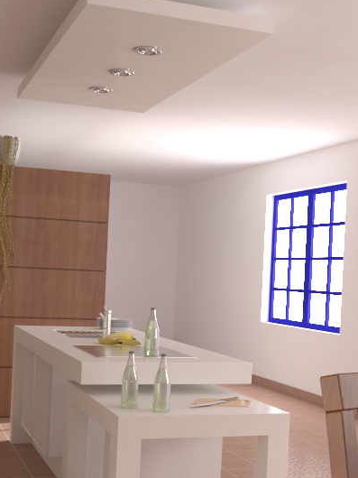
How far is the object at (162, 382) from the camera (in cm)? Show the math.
Opposite edges: (164, 353), (160, 412)
True size ~ 23.7 cm
Size in the image = sqrt((164 - 160)**2 + (412 - 353)**2) = 59 px
Focal length ~ 800 px
Depth = focal length * true size / size in the image = 800 * 23.7 / 59 = 321.4 cm
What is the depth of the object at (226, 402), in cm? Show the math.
Opposite edges: (194, 402), (251, 402)
True size ~ 25.1 cm
Size in the image = 251 - 194 = 57 px
Depth = focal length * true size / size in the image = 800 * 25.1 / 57 = 352.3 cm
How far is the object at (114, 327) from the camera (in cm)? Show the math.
Opposite edges: (98, 328), (131, 325)
True size ~ 23.3 cm
Size in the image = sqrt((131 - 98)**2 + (328 - 325)**2) = 33 px
Depth = focal length * true size / size in the image = 800 * 23.3 / 33 = 564.8 cm
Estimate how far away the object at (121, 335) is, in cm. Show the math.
Opposite edges: (105, 337), (133, 336)
True size ~ 15.5 cm
Size in the image = sqrt((133 - 105)**2 + (337 - 336)**2) = 28 px
Depth = focal length * true size / size in the image = 800 * 15.5 / 28 = 442.9 cm
